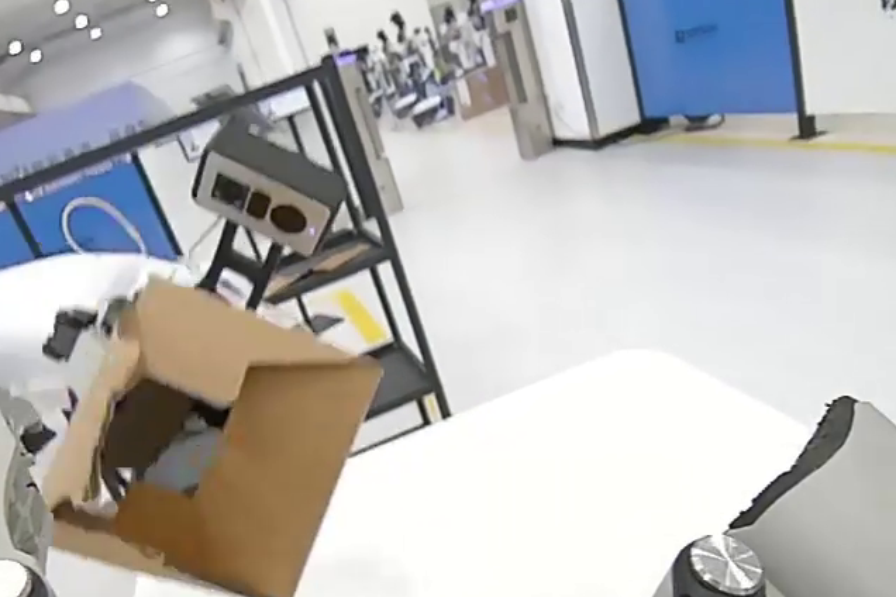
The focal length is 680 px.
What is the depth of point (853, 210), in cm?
243.3
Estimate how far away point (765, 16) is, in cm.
321.6
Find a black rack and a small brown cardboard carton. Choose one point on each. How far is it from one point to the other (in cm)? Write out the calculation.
Black rack: pixel (359, 245), depth ≈ 143.9 cm
Small brown cardboard carton: pixel (290, 394), depth ≈ 21.8 cm
Difference in the image plane ≈ 27.8 cm
Depth difference = 143.9 - 21.8 = 122.1 cm
Straight-line distance = sqrt(difference in the image plane^2 + depth difference^2) = sqrt(27.8^2 + 122.1^2) = 125.2 cm
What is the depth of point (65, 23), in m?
5.51
